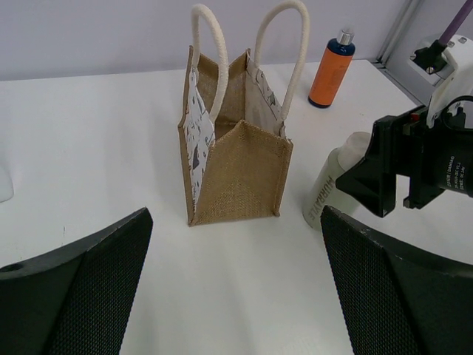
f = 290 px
the cream-white bottle located at (344, 158) compared to the orange bottle located at (338, 53), nearer ... The cream-white bottle
width across the orange bottle located at (338, 53) ... 5.4 cm
dist the cream-white bottle located at (344, 158) to the canvas bag located at (235, 146) ... 13.4 cm
